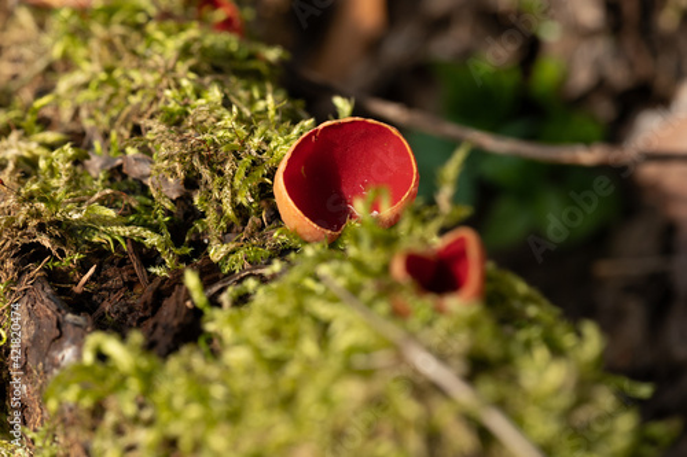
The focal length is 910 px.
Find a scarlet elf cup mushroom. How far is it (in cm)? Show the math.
Location: (344, 176)
Edge pixels: (276, 203), (410, 150)
Apparent size = √((410 - 276)² + (203 - 150)²) = 144 px
Real size ≈ 3.3 cm
Distance from the camera = focal length × real size / apparent size = 910 × 3.3 / 144 = 20.9 cm
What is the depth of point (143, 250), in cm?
20.3
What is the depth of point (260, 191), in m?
0.21
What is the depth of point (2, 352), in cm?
19.6
